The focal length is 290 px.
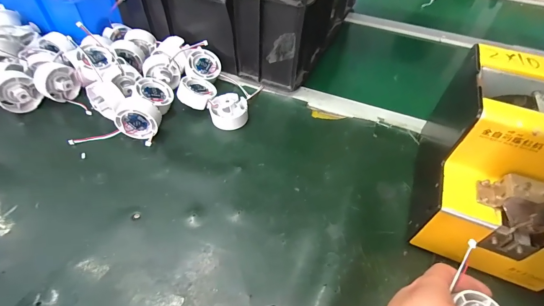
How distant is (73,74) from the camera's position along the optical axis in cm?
44.3

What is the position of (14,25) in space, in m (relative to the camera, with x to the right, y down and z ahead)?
(-0.435, -0.215, 0.488)

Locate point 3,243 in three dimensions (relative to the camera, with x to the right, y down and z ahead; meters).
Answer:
(-0.269, 0.091, 0.288)

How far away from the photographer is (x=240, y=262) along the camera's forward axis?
0.293m

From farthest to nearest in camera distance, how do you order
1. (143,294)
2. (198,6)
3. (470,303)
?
(198,6)
(143,294)
(470,303)

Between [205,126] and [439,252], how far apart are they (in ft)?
1.082

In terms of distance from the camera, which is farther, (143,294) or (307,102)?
(307,102)

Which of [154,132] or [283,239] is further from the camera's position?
[154,132]

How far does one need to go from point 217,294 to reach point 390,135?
310 mm

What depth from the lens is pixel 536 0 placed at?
2.612ft

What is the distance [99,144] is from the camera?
15.45 inches

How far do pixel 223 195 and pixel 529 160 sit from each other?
298 millimetres

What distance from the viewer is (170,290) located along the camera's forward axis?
0.894 feet

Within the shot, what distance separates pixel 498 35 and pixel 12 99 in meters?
1.166

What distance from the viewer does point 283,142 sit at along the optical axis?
41.1cm

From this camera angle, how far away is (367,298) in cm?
27.5

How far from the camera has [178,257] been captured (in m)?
0.294

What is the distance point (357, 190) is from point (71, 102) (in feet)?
1.452

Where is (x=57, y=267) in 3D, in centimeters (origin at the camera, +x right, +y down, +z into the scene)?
(-20.9, 11.1, 28.1)

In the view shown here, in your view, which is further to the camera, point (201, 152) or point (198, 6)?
point (198, 6)

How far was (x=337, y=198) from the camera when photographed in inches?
13.60

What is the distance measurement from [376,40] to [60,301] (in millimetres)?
734

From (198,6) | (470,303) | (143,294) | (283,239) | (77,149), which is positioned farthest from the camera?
(198,6)
